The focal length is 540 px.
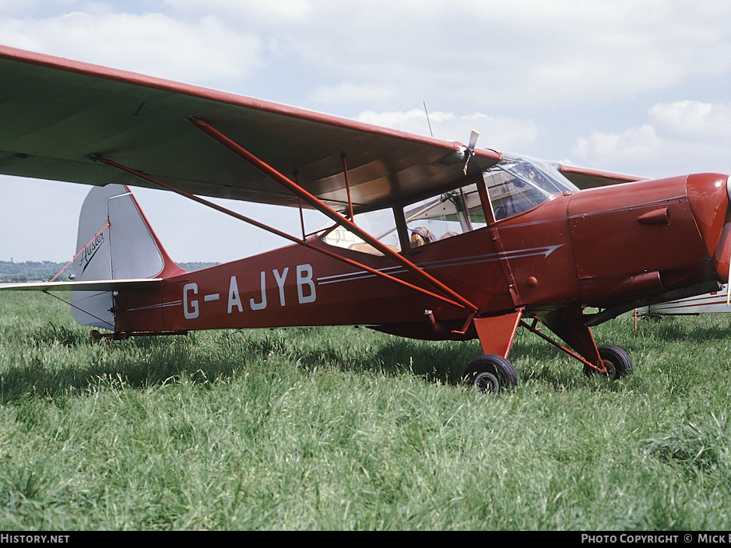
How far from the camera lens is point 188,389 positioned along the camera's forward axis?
13.5ft

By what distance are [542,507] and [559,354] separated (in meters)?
5.06

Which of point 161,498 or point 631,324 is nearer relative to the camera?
point 161,498

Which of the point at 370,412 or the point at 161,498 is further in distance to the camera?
the point at 370,412

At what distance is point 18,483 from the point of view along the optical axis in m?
2.47

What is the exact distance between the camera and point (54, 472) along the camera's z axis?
261 cm

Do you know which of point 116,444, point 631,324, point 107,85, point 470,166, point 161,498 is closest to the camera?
point 161,498

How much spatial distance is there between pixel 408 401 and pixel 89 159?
12.1 ft

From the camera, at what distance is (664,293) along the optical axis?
4611 millimetres

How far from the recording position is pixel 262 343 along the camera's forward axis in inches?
291

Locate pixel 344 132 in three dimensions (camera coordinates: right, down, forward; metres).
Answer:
(-0.18, -1.23, 4.72)

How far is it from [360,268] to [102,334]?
4.87 m

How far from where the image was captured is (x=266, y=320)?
6.58 m

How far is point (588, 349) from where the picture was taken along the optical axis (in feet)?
18.1

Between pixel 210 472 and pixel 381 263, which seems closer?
pixel 210 472

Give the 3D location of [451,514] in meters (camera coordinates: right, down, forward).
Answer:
(0.37, 1.02, 2.29)

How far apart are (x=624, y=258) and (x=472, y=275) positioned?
138cm

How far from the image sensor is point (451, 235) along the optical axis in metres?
5.50

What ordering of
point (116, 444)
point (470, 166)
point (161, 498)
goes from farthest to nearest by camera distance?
point (470, 166) → point (116, 444) → point (161, 498)

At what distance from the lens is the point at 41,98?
3886 millimetres

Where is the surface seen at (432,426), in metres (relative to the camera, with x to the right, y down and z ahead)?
(0.41, 0.94, 3.34)

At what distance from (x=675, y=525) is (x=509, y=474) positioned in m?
0.72

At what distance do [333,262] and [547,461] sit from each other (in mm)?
3833
